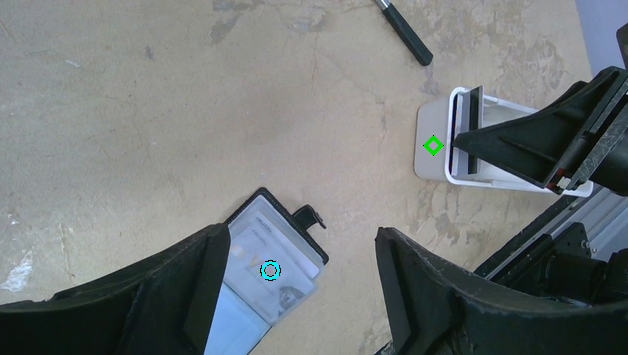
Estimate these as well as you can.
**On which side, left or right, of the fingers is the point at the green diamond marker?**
Right, no doubt.

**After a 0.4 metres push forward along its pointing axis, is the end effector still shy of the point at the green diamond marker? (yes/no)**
no

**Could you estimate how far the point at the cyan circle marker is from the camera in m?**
Somewhere near 0.28 metres.

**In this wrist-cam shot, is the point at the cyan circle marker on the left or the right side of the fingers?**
Left, judging by the image.

